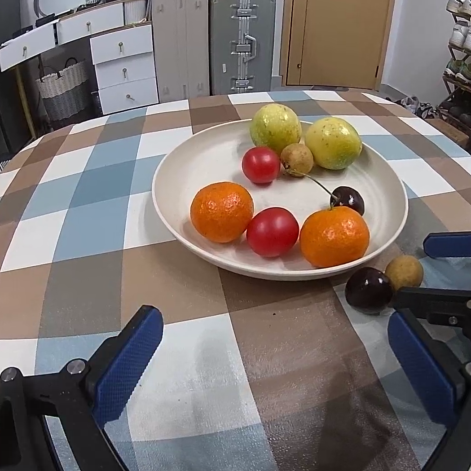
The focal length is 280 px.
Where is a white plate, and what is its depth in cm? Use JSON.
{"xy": [210, 157], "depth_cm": 29.8}
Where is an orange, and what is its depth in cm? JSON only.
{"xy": [222, 208], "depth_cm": 19.5}
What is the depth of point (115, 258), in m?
0.204
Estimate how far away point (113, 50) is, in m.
1.220
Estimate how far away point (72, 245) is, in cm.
20.8
